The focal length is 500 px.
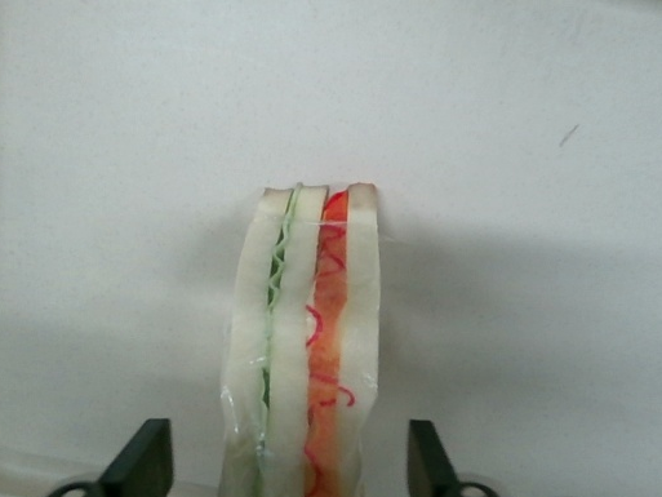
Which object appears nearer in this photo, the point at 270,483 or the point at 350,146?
the point at 270,483

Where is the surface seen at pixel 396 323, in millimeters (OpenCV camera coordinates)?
(28, 32, 213)

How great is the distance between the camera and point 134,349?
216mm

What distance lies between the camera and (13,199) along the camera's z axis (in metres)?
0.203

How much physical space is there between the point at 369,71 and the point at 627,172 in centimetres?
10.9

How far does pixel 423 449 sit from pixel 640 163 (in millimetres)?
148

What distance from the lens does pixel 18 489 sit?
0.741ft

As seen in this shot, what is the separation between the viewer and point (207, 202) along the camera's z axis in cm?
20.4

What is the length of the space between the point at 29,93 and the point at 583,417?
269 millimetres

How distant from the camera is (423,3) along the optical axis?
188 mm

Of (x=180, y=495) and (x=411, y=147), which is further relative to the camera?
(x=180, y=495)

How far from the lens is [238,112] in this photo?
0.197 metres

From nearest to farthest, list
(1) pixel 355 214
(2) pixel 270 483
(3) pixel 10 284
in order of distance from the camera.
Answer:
1. (2) pixel 270 483
2. (1) pixel 355 214
3. (3) pixel 10 284

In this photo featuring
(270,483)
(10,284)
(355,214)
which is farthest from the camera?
(10,284)

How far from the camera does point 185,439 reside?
0.225 m

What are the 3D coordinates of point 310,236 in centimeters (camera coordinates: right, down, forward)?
(-0.7, -0.4, 17.3)

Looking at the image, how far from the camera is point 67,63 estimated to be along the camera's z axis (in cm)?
19.3

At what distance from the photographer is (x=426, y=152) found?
0.199 meters

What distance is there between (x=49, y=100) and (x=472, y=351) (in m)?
0.200

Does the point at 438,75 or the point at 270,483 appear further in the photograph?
the point at 438,75

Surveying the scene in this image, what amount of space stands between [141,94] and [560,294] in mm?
188

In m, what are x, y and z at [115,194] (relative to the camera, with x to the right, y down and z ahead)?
(-0.087, -0.022, 0.203)

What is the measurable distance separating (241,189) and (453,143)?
0.281 feet
